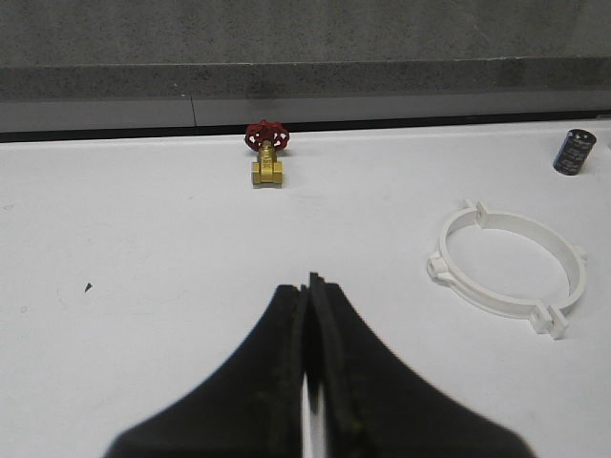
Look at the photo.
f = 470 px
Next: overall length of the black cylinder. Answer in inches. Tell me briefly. The estimated length of the black cylinder is 2.0 inches.
